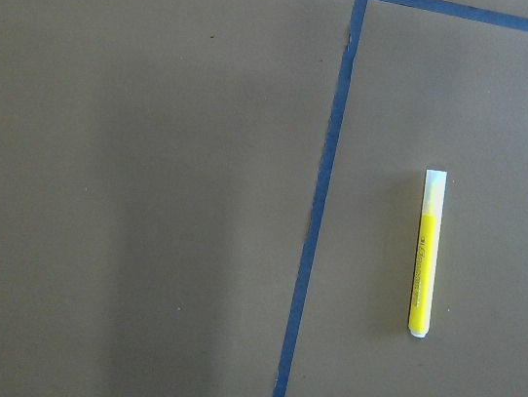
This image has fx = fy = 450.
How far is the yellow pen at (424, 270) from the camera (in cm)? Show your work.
Physical span ≈ 13.3 cm
Edge pixels: (417, 337), (436, 171)
Apparent span = √((436 - 417)² + (337 - 171)²) = 167 px
Distance from the camera = focal length × physical span / apparent span = 450 × 13.3 / 167 = 35.8 cm
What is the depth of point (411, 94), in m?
0.359
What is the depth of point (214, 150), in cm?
35.8
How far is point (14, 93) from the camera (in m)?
0.354
